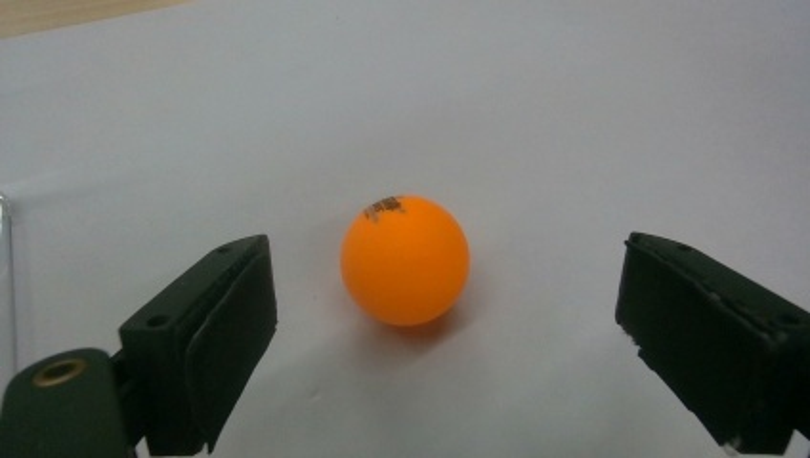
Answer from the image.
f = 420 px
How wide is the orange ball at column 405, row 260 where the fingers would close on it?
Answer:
3.8 centimetres.
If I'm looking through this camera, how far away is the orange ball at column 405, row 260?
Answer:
11.4 centimetres.
